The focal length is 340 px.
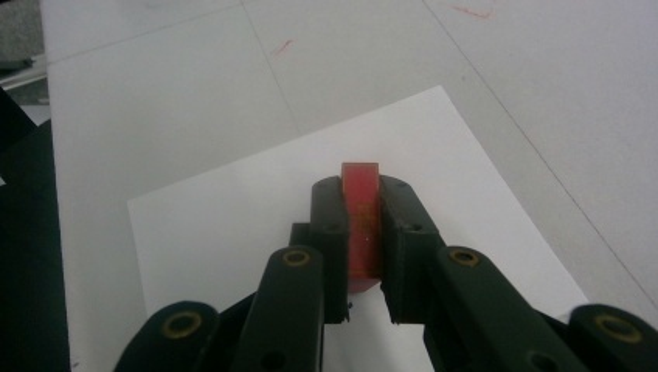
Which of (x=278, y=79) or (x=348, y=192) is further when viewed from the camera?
(x=278, y=79)

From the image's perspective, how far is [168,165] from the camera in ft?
0.486

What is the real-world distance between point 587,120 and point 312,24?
13.9 cm

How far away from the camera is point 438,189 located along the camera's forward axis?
0.139 meters

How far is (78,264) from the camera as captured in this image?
5.20 inches

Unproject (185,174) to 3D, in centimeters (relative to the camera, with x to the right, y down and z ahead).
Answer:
(-6.2, -0.5, 14.6)

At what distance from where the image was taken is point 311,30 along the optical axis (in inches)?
6.95

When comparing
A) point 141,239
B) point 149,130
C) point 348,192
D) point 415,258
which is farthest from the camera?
point 149,130

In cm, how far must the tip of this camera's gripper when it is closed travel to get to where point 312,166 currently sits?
3.9

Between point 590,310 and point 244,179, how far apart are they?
0.120 m

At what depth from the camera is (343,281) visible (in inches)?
3.11

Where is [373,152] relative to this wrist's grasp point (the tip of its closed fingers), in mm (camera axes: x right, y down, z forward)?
(11, -21, 34)

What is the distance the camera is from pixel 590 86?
15.8 cm

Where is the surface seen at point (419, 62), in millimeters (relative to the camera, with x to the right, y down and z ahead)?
(45, -61, 166)

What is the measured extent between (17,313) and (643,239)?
0.800 ft

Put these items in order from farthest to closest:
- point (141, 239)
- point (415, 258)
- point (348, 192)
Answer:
point (141, 239), point (348, 192), point (415, 258)

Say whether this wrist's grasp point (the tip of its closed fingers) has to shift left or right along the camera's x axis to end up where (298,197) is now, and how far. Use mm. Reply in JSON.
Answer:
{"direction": "left", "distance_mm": 21}

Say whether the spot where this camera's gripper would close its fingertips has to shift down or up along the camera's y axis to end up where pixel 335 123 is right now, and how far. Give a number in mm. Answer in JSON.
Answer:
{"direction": "up", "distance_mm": 35}

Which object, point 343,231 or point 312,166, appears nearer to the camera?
point 343,231

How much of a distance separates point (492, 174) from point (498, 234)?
0.026 m

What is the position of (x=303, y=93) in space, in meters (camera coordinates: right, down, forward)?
(-0.012, -0.044, 0.160)

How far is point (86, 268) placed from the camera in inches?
5.17

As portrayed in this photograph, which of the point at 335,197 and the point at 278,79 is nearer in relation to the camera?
the point at 335,197

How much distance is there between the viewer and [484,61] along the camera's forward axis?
0.541 feet

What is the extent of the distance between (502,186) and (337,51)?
0.101m

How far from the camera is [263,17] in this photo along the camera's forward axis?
18.1cm

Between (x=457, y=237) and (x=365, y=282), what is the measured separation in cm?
5.6
